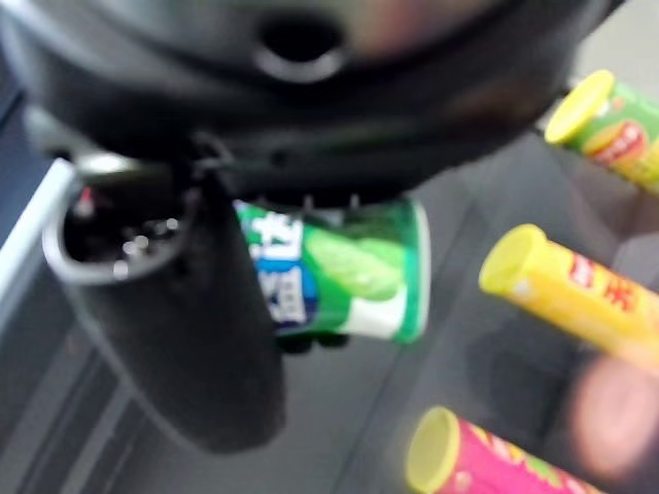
If you stretched a string from the spot at <33, 224> straight to the spot at <337, 315>, how long would it be in cm? 16.0
How far away does the spot at <344, 36> sit from the point where this was shot in cm? 4.0
Can you tell me whether the spot at <358, 226> or the spot at <33, 224> is closer to the camera? spot at <358, 226>
Determine whether the spot at <626, 373> is positioned farther from the camera than the spot at <337, 315>. Reply YES or NO. YES
Is the camera more than 17 centimetres away from the spot at <419, 361>? Reply YES or NO. YES
How far is it from the spot at <344, 36> over to the spot at <626, 373> in cm? 47.3
What's the distance to the spot at <610, 367> from the camera position in cm? 36.1
